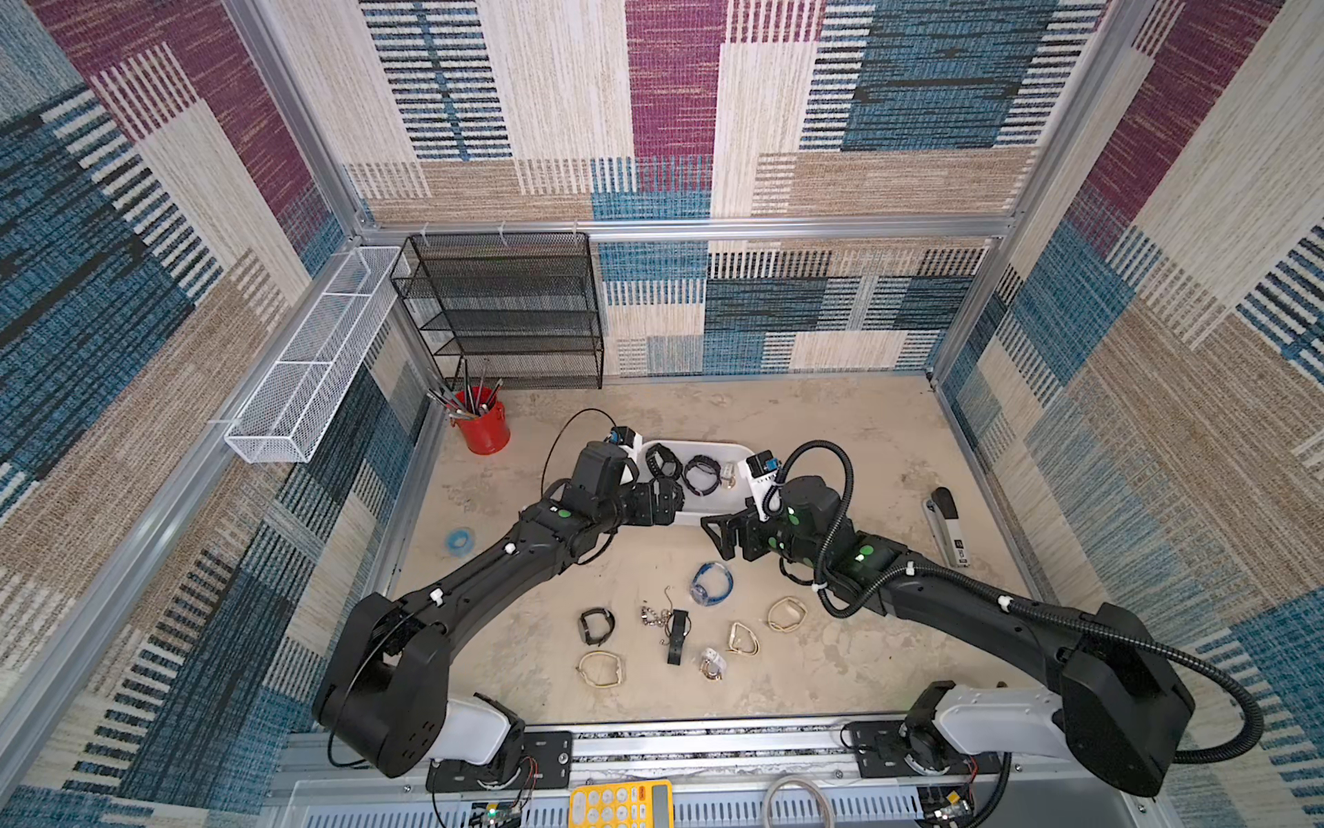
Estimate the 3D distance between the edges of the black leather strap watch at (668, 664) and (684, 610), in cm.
8.8
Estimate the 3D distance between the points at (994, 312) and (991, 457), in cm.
29.4
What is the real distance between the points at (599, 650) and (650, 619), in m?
0.095
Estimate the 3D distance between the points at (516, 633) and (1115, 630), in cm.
78.2
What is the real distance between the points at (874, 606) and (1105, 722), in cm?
21.5
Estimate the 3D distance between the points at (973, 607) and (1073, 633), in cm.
7.8
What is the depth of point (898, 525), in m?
0.992
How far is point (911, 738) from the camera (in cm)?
67.5
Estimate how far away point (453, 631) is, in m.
0.453
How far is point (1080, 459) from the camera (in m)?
0.845
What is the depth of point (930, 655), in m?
0.842
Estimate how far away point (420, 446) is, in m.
1.184
